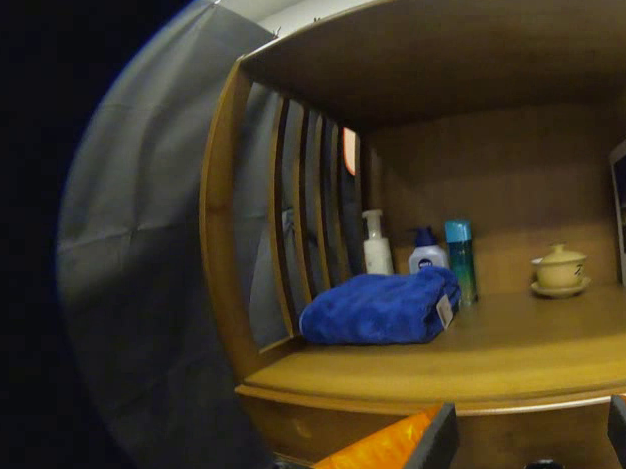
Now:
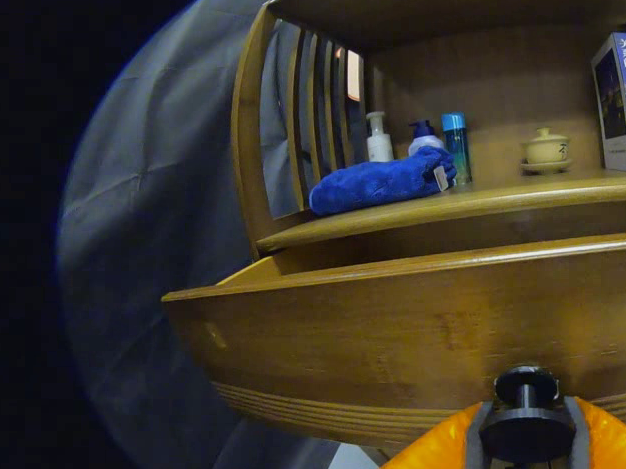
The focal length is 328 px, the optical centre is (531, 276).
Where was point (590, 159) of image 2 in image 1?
[606, 272]
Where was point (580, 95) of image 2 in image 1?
[596, 194]
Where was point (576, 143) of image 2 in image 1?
[592, 256]
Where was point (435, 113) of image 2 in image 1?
[437, 215]
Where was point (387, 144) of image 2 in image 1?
[385, 250]
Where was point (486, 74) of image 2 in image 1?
[493, 169]
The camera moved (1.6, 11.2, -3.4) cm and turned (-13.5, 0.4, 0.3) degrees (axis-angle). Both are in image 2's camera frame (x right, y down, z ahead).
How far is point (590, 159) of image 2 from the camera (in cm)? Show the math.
Same point in image 1: (606, 272)
Lens distortion: too large to triangulate
Depth ≈ 61.0 cm
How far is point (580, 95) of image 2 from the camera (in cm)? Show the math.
Same point in image 1: (596, 194)
Lens distortion: too large to triangulate
Depth ≈ 55.7 cm
